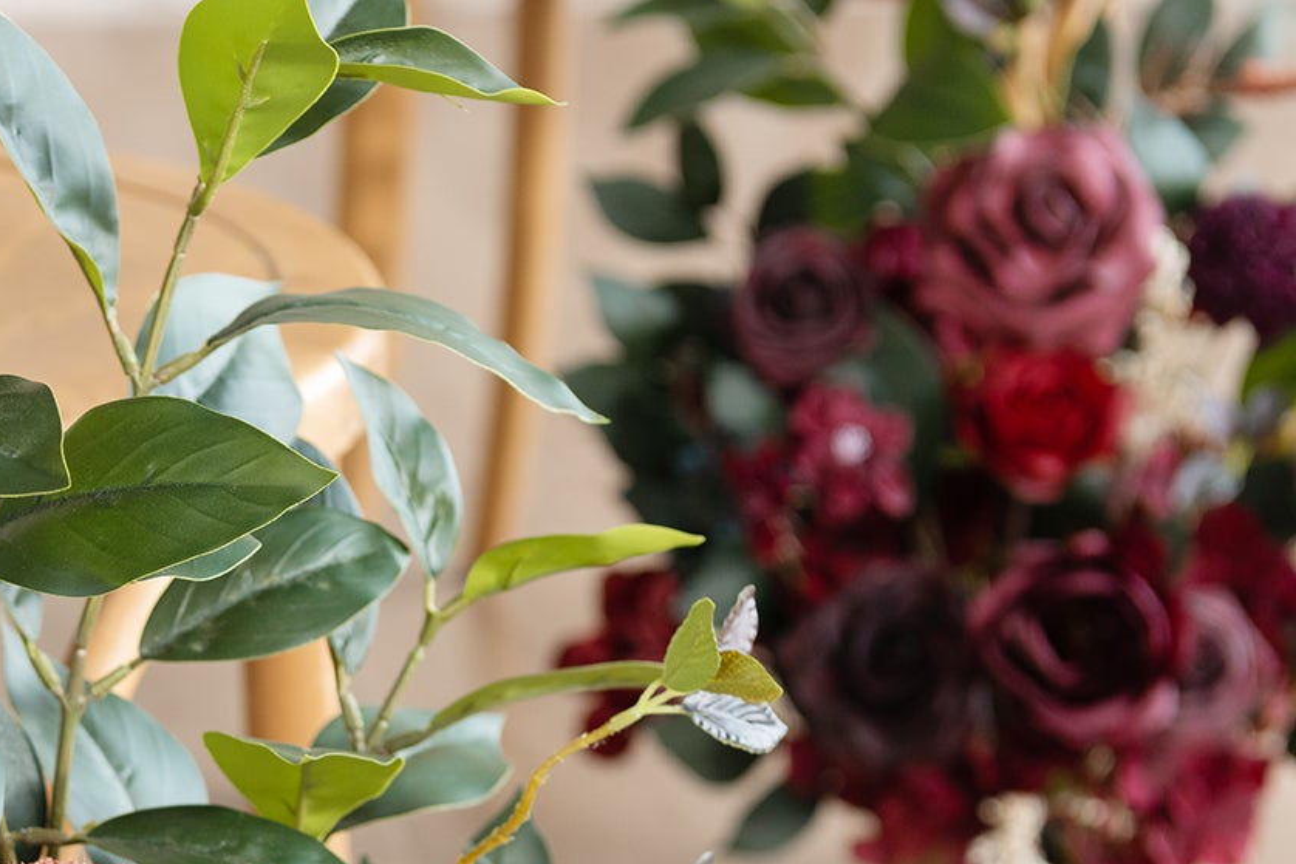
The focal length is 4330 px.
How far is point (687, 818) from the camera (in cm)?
194.2
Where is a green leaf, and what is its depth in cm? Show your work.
Pixel: (412, 326)
Edges: (262, 297), (599, 413)
Apparent size = √((599 - 262)² + (413 - 297)²) = 356 px
True size ≈ 7.9 cm
Distance = focal length × true size / apparent size = 4330 × 7.9 / 356 = 96.1 cm
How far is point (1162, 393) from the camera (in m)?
1.636
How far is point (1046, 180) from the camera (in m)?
1.564
